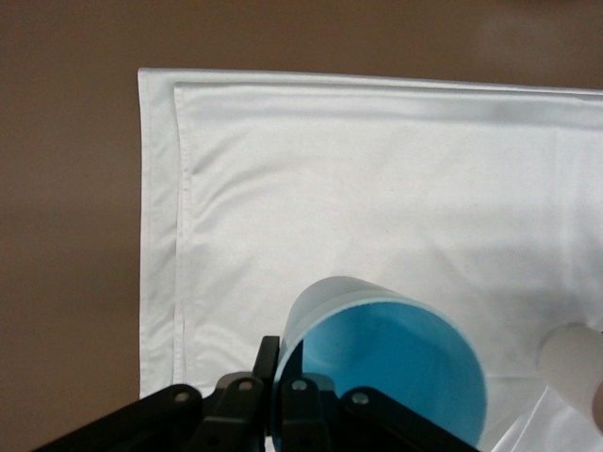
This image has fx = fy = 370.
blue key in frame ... no
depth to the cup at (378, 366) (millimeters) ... 196
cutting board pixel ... can't see any cutting board
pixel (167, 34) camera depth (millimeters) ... 404
